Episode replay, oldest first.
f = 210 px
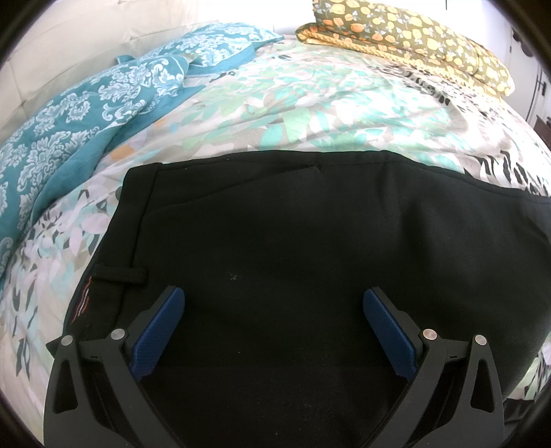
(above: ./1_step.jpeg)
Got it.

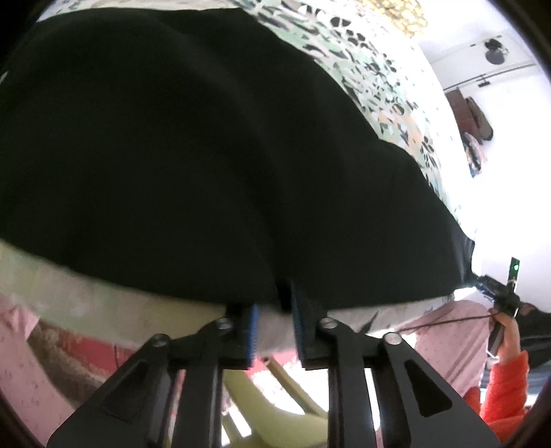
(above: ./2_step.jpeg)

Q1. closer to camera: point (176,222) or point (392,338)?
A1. point (392,338)

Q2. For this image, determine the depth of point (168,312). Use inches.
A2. 4.2

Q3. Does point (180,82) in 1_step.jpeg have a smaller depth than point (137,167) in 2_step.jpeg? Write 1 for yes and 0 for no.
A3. 0

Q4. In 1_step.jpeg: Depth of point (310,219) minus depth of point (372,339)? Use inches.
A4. 1.5

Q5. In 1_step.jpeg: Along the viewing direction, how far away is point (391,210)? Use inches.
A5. 5.1

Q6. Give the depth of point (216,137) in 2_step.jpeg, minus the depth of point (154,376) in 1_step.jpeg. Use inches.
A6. 1.5

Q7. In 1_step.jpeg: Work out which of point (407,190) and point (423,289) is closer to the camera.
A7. point (423,289)

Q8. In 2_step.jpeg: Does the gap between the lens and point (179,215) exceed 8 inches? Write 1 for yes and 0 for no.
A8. 0

